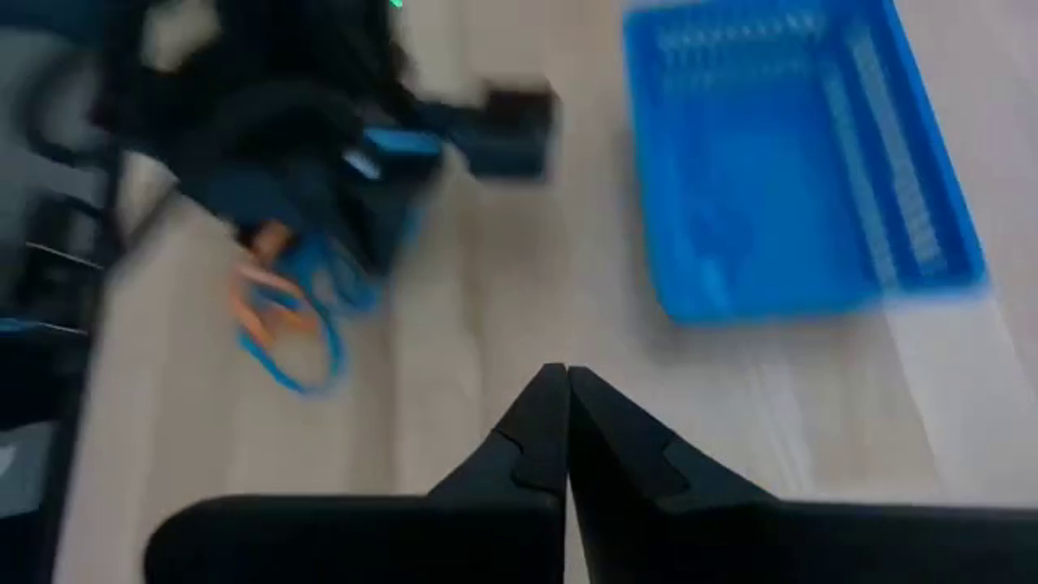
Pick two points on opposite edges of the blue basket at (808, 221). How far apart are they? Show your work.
True span: about 11.6 cm
Edge pixels: (639, 171), (942, 137)
Span in the image = sqrt((942 - 639)^2 + (171 - 137)^2) = 305 px
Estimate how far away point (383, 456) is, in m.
0.26
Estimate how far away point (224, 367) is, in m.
0.29
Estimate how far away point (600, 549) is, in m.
0.08
